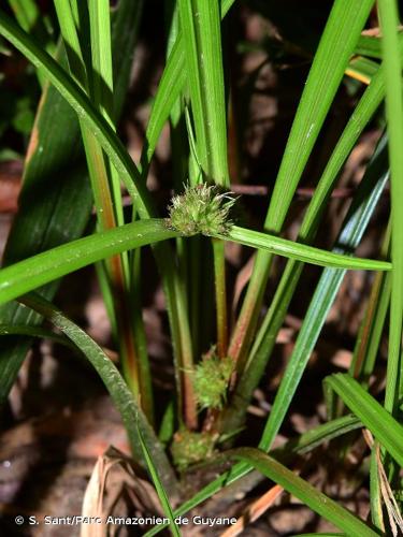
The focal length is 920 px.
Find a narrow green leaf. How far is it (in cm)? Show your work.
Position in the image: (322, 303)
Edge pixels: (262, 447), (380, 159)
Span in pixels = √((380 − 262)² + (447 − 159)²) = 311 px
Actual span ≈ 7.1 cm
Distance = focal length × actual span / span in pixels = 920 × 7.1 / 311 = 21.0 cm
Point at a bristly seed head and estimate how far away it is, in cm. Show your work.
Position in the image: (201, 211)
Edge pixels: (170, 215), (232, 205)
Span in pixels = √((232 − 170)² + (215 − 205)²) = 63 px
Actual span ≈ 1.1 cm
Distance = focal length × actual span / span in pixels = 920 × 1.1 / 63 = 16.1 cm
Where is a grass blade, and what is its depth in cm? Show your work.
Position in the image: (302, 251)
Edge pixels: (218, 234), (388, 269)
Span in pixels = √((388 − 218)² + (269 − 234)²) = 174 px
Actual span ≈ 3.1 cm
Distance = focal length × actual span / span in pixels = 920 × 3.1 / 174 = 16.4 cm
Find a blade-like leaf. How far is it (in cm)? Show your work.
Position in the image: (113, 388)
Edge pixels: (38, 295), (175, 493)
Span in pixels = √((175 − 38)² + (493 − 295)²) = 241 px
Actual span ≈ 5.2 cm
Distance = focal length × actual span / span in pixels = 920 × 5.2 / 241 = 19.9 cm
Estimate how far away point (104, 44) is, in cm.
17.9
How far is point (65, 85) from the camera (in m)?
0.157
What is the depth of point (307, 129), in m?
0.173
